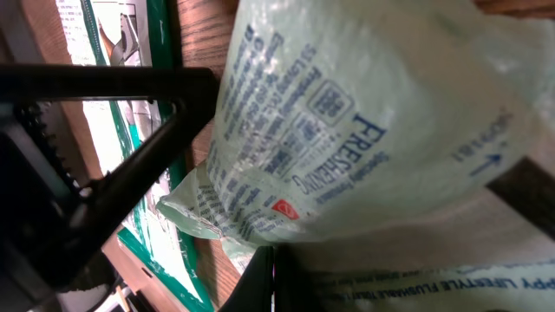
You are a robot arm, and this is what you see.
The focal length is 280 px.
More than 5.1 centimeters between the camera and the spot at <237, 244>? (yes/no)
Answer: Yes.
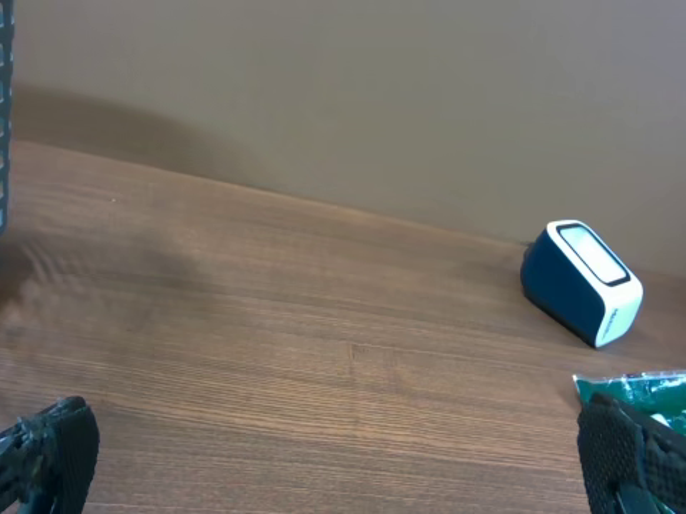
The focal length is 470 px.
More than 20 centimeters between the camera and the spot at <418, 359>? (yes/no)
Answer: Yes.
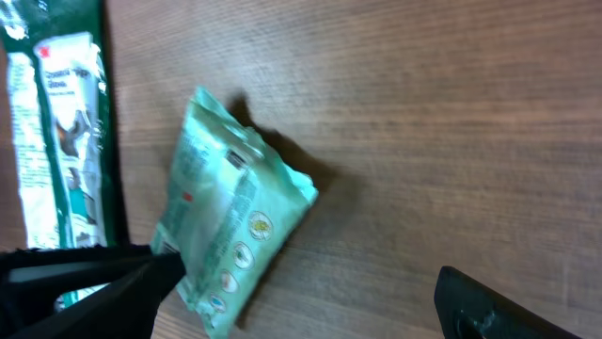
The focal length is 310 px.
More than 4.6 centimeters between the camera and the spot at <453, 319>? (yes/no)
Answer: Yes.
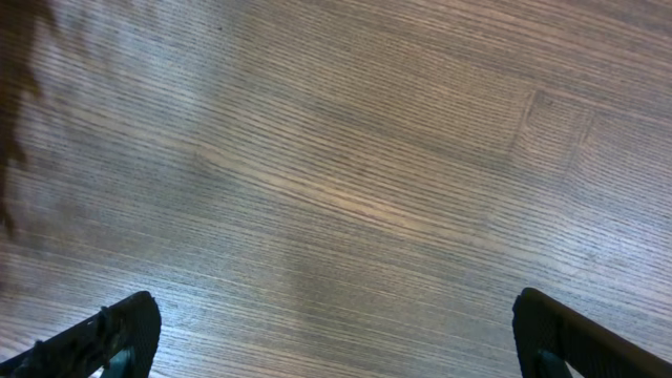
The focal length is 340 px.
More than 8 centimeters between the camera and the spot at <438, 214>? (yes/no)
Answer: Yes.
